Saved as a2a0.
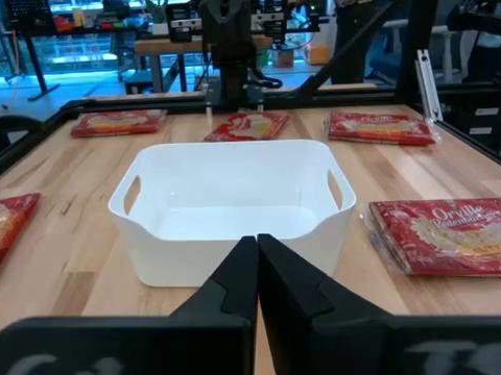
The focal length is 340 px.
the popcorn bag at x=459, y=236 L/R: Right
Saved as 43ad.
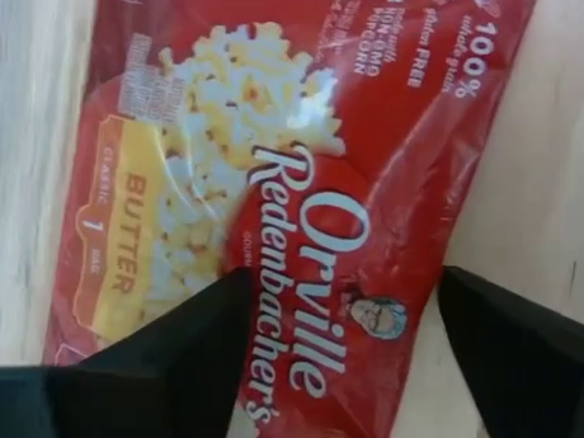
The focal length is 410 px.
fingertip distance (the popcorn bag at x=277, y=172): 3.5 centimetres
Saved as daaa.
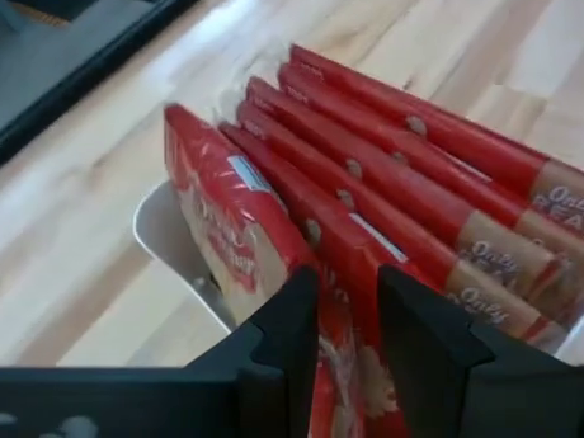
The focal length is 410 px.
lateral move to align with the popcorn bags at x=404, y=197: 2.6 centimetres right
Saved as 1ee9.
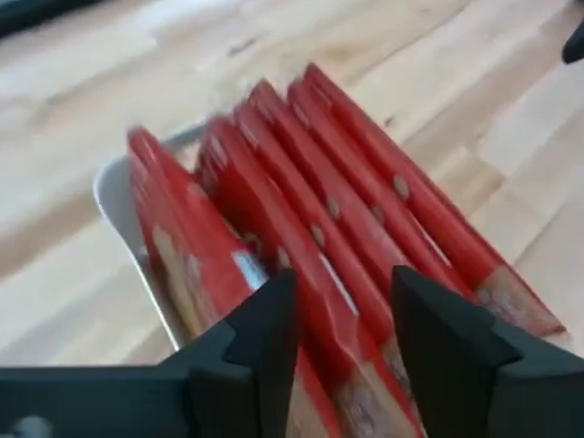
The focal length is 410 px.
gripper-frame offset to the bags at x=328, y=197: 0.1 centimetres left / 0.1 centimetres up / 7.2 centimetres forward
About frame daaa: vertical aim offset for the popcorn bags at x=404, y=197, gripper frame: 0.9 centimetres up
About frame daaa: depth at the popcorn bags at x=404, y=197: 15.1 centimetres
